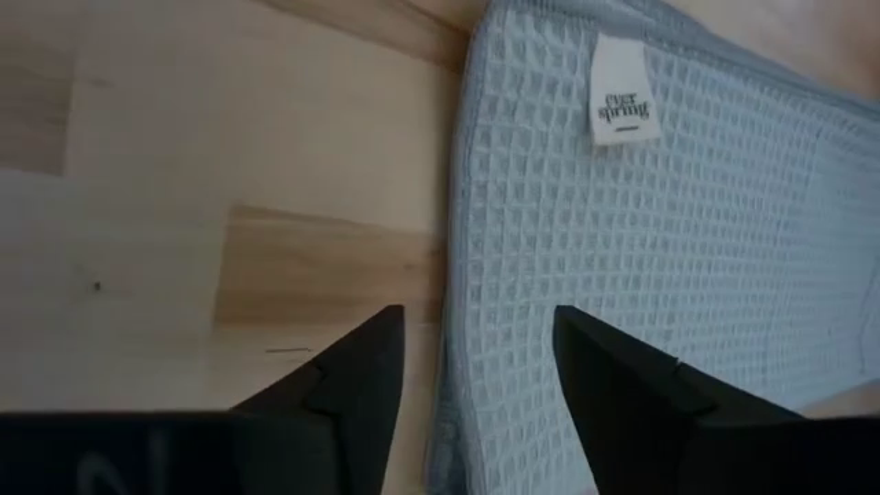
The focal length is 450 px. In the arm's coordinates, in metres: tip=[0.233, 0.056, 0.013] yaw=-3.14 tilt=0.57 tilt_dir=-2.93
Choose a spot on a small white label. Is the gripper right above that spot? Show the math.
Small white label: pixel (622, 91)
Spot straight below the gripper: (425, 295)
Offset right in the picture ≈ 0.072 m
Offset up in the picture ≈ 0.062 m
Picture right, in the arm's axes = (cos(yaw), sin(yaw)) = (cos(-3.14), sin(-3.14)) = (-1.000, -0.002)
Picture up, in the arm's axes = (-sin(yaw), cos(yaw)) = (0.002, -1.000)
Move = offset right × picture right + offset up × picture up = 0.072 × (-1.000, -0.002) + 0.062 × (0.002, -1.000) = (-0.072, -0.062) m
New position = tip + move = (0.233, 0.056) + (-0.072, -0.062) = (0.161, -0.006) m
Length of the move = √((-0.072)² + (-0.062)²) = 0.095 m
Lined up (within 0.02 m)? 0.095 ≥ 0.02, so no
